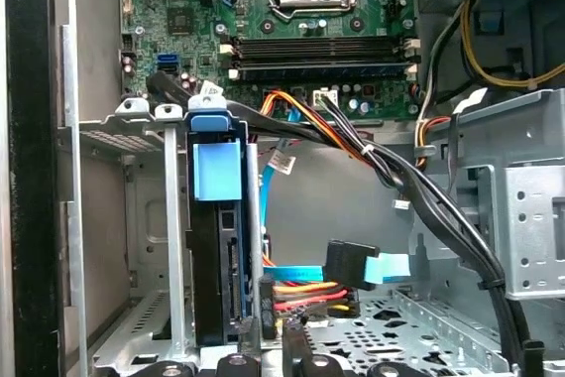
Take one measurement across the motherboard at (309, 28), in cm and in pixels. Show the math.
Real span ≈ 24.4 cm
Opposite edges: (122, 28), (414, 28)
Span in the image = 414 - 122 = 292 px
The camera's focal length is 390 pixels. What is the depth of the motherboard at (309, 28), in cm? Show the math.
Distance = focal length × real span / span in the image = 390 × 24.4 / 292 = 32.6 cm
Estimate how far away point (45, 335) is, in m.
0.16
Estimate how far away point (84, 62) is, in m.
0.25
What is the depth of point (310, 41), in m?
0.32
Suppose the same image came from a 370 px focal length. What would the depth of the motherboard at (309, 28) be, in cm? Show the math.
Distance = focal length × real span / span in the image = 370 × 24.4 / 292 = 30.9 cm
